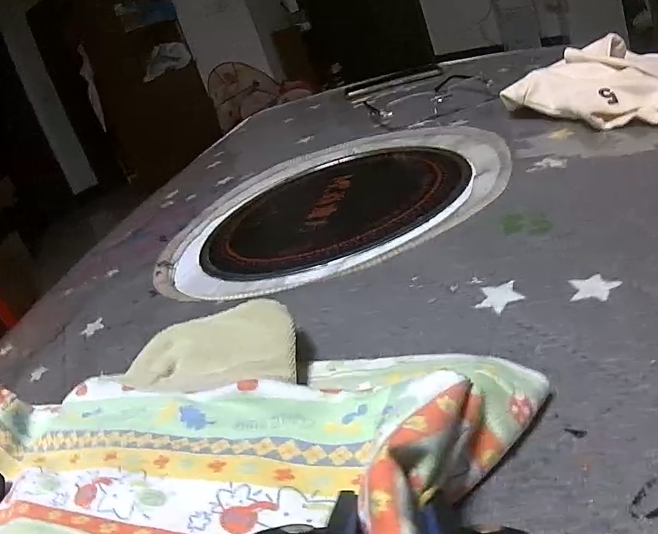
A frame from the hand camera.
What depth does the camera see point x=467, y=179 at?
A. 413 millimeters
B. 192 millimeters
C. 890 millimeters
D. 89 millimeters
A.
dist point x=116, y=122 to point x=467, y=179?
A. 1762 millimeters
B. 1181 millimeters
C. 2628 millimeters
D. 3921 millimeters
D.
Order point x=264, y=30 and point x=186, y=527 by distance to the camera: which is closest?
A. point x=264, y=30
B. point x=186, y=527
B.
